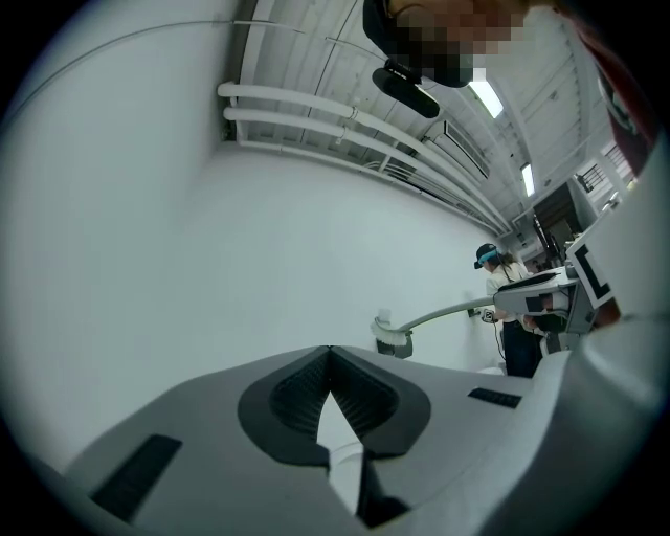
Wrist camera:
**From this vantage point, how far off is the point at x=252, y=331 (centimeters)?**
roughly 58.5 centimeters

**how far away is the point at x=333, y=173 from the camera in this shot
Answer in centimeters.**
roughly 126.6 centimeters

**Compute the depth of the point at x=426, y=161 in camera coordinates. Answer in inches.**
roughly 55.7 inches

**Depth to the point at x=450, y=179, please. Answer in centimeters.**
roughly 164.9 centimeters

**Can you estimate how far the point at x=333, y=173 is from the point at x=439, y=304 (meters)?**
roughly 1.398 meters

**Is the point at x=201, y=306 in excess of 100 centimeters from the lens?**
no

